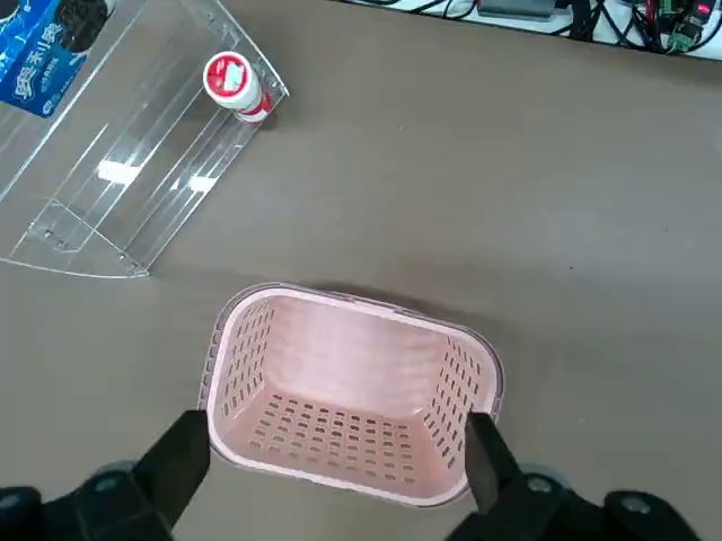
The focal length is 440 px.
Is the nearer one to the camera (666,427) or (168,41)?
(168,41)

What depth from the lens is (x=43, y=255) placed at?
1.955ft

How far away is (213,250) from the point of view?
1.982 feet

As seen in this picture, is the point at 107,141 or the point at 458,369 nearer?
the point at 458,369

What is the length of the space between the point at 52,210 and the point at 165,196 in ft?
0.50

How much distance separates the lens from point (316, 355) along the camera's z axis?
0.61 meters

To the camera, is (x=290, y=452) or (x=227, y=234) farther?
(x=227, y=234)

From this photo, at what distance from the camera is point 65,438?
24.79 inches

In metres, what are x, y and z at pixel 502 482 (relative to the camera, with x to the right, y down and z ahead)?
(0.033, 0.049, 0.103)

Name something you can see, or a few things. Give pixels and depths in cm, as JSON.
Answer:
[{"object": "pink basket", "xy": [352, 397], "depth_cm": 61.3}]

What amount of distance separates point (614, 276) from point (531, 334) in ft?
0.46

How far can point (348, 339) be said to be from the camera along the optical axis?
23.84 inches

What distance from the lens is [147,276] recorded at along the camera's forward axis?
60.7 centimetres

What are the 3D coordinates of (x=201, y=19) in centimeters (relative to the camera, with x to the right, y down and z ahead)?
(-21.1, -33.6, 56.5)

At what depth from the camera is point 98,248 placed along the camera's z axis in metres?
0.60

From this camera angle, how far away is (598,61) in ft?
1.90

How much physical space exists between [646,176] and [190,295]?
0.65 m

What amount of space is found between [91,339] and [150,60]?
0.39 m
